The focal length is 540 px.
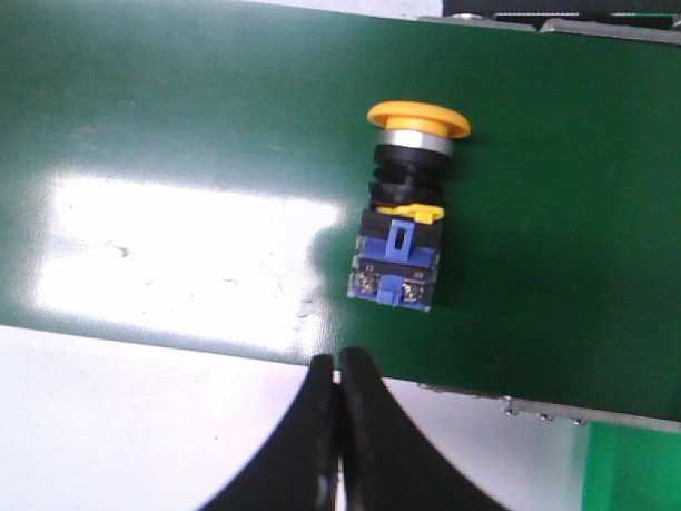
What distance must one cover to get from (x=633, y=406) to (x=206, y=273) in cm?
16.9

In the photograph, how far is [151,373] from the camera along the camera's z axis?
0.27 meters

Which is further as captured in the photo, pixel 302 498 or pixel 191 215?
pixel 191 215

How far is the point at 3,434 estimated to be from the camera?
27.2 cm

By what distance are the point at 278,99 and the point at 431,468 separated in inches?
6.79

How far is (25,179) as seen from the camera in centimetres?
21.8

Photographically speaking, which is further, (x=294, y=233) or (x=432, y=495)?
(x=294, y=233)

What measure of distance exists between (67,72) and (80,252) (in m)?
0.07

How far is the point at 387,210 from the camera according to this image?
19.3 centimetres

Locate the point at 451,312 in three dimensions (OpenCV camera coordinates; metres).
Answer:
(0.042, 0.022, 0.208)

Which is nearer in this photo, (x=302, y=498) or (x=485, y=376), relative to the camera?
(x=302, y=498)

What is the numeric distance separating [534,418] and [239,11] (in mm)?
225

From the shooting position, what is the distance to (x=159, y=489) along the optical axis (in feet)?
0.89

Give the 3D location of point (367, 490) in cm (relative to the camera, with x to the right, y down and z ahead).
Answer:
(0.3, 2.9, 6.9)

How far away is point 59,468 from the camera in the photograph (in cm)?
27.2

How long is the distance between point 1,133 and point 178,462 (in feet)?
0.55

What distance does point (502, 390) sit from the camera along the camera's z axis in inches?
8.17

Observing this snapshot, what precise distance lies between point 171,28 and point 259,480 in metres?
0.20

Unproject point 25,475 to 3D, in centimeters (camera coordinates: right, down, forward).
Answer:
(-15.5, 10.8, 27.2)

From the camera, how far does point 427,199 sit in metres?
0.20

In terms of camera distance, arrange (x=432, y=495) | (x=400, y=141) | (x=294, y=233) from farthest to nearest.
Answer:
(x=294, y=233) > (x=400, y=141) > (x=432, y=495)

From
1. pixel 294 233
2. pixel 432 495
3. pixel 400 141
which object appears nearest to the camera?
pixel 432 495

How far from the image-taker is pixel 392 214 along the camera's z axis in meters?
0.19
